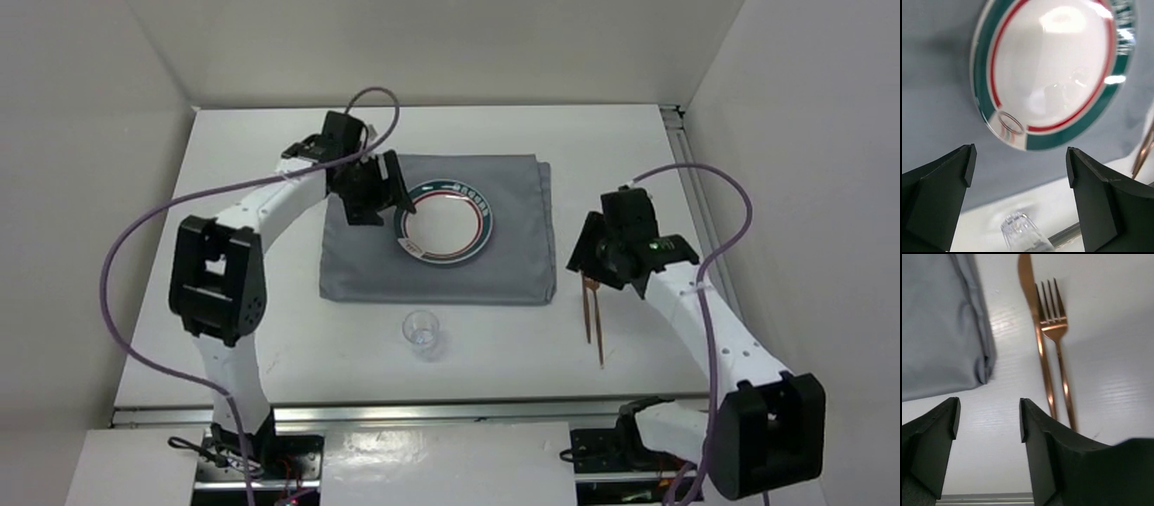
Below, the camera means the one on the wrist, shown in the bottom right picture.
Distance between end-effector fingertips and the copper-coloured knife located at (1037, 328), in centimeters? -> 11.9 centimeters
